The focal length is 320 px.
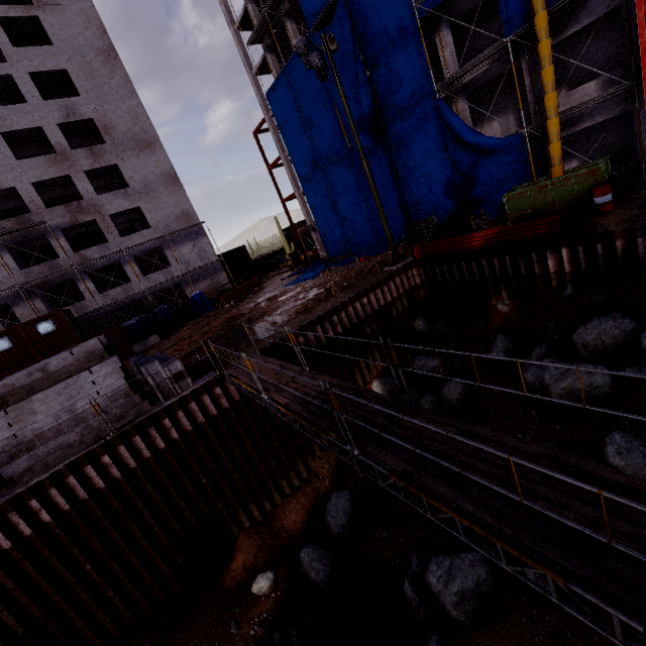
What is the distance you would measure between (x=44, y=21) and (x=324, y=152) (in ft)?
84.9

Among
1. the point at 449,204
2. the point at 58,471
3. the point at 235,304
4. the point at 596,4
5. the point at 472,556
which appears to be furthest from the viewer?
the point at 235,304

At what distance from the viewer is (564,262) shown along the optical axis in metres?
11.8

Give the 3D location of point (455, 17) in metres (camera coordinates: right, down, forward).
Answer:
(7.87, -18.11, 19.16)

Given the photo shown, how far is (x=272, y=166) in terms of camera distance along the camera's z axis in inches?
1470

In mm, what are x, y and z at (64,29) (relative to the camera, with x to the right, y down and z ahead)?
(-22243, -25192, 27750)

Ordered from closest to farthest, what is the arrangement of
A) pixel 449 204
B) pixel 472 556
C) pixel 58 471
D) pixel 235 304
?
pixel 472 556
pixel 58 471
pixel 449 204
pixel 235 304

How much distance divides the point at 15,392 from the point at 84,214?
82.3 feet

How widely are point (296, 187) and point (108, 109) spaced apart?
60.2 feet

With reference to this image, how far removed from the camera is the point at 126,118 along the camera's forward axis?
30.4 meters

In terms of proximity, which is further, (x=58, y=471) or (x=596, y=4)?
(x=596, y=4)

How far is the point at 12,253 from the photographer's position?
30.0m

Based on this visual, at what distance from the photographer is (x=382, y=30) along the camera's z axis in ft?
61.9

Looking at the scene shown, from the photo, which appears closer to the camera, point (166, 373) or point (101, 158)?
point (166, 373)

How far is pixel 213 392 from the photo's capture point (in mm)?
12328

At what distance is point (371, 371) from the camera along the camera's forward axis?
16484 mm

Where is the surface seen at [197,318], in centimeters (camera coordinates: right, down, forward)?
(-1218, -44, 3131)

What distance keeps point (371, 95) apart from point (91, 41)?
27.1 m

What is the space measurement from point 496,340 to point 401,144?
594 inches

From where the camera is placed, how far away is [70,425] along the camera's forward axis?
413 inches

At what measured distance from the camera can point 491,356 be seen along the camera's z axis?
13.9 ft

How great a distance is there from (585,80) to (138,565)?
1204 inches

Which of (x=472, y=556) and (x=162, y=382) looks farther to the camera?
(x=162, y=382)
